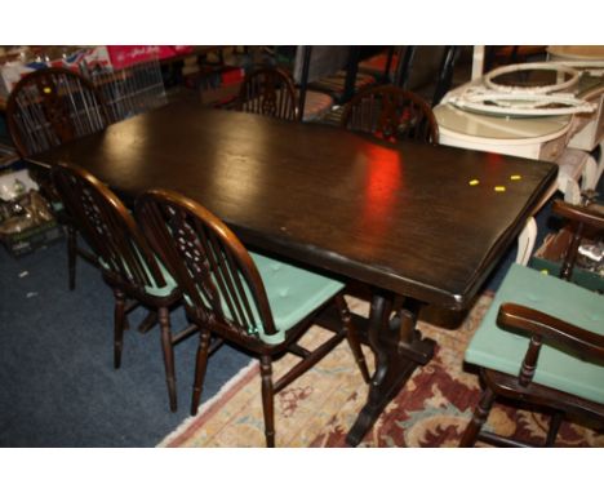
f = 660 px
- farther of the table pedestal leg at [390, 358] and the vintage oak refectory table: The table pedestal leg
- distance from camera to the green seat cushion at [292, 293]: 6.4 ft
